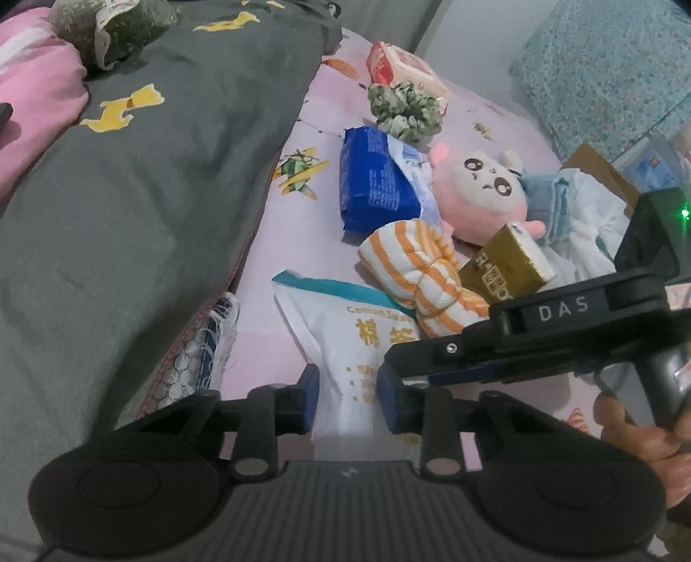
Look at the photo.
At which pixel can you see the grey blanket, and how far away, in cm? [148, 172], 15.6 centimeters
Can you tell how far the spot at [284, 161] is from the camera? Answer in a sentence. Its depth is about 26.4 centimeters.
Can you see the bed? yep
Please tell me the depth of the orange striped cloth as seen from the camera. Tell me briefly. Roughly 19.5 centimeters from the viewpoint.
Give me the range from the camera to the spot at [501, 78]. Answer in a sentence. It's about 174.5 centimeters away.
